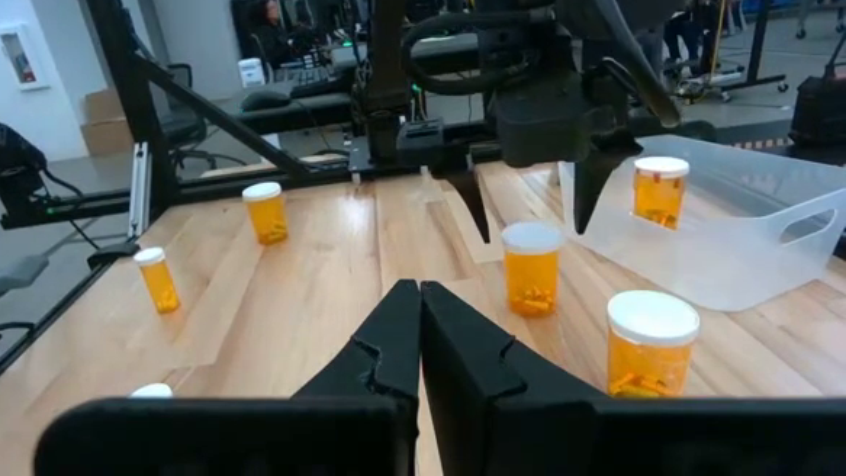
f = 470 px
The round white cap near (666, 166) sits 418 mm from the gripper's fingertips.
